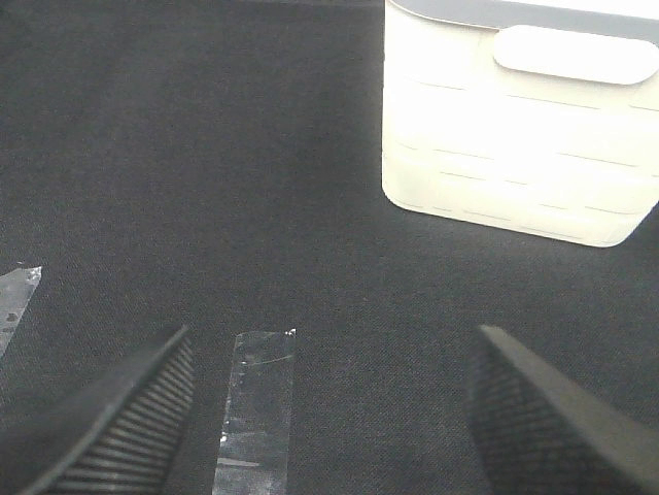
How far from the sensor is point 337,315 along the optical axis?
380mm

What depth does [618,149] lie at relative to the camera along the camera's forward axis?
1.110 ft

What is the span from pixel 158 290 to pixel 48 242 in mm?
103

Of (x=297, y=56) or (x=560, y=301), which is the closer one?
(x=560, y=301)

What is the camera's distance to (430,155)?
38.8 centimetres

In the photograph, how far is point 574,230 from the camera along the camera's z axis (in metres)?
0.41

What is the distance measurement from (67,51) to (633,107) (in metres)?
0.55

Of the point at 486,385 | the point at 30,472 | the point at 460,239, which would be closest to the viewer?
the point at 30,472

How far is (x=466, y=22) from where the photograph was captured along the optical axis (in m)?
0.30

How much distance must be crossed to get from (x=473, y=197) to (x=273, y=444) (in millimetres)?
235

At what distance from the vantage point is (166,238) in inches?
16.55

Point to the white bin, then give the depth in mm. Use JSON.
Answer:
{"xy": [514, 124], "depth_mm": 344}

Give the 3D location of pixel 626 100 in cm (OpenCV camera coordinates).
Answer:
(17.6, -7.7, 30.9)

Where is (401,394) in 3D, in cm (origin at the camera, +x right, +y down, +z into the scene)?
(4.8, 11.0, 34.5)

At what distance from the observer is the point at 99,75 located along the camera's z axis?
0.55 metres

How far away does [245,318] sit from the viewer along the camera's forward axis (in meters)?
0.38

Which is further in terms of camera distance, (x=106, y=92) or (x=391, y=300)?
(x=106, y=92)

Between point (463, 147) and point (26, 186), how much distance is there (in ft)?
1.21
